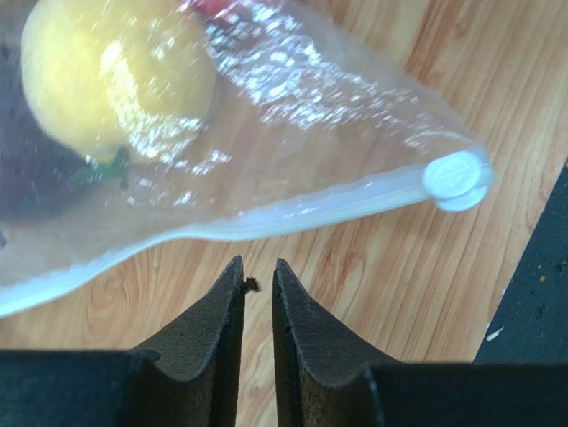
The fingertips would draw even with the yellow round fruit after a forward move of 6.1 centimetres.
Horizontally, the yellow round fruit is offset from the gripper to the left.
